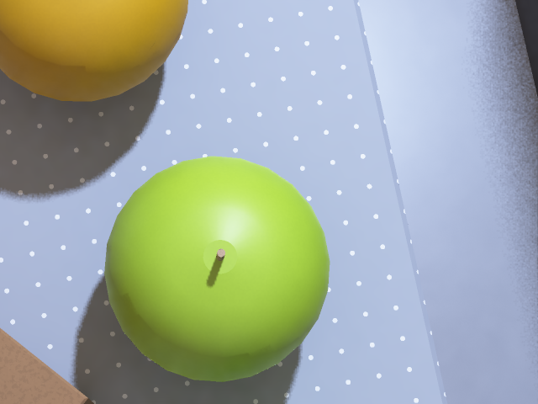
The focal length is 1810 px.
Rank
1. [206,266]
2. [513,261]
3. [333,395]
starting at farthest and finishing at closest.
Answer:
[513,261] > [333,395] > [206,266]

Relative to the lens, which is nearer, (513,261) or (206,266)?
(206,266)

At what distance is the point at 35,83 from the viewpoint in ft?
1.919

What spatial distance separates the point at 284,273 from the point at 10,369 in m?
0.091

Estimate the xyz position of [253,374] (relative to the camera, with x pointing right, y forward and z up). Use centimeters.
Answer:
(-0.5, 57.8, -5.5)

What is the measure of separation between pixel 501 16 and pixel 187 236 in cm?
98.9

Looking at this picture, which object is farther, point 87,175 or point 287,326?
point 87,175

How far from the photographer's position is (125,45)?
22.60 inches

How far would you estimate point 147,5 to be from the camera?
0.573 metres

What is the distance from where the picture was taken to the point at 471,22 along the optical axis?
1.504 meters

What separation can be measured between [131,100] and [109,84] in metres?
0.043

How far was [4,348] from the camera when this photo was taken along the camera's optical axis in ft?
1.855

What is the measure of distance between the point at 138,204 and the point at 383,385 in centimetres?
11.2

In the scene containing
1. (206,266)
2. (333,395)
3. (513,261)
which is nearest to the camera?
(206,266)

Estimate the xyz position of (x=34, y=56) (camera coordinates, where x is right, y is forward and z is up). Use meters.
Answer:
(-0.074, 0.573, 0.046)

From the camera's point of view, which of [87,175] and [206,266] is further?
[87,175]

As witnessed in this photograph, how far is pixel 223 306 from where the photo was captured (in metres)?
0.554

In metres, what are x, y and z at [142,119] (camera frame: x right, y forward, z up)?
(-0.044, 0.628, 0.028)

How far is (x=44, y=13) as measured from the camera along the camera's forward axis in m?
0.566

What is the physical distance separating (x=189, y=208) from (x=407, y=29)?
96.2 cm

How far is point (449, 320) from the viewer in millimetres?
1467

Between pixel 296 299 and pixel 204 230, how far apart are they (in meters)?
0.036

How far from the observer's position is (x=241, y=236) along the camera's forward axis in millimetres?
556
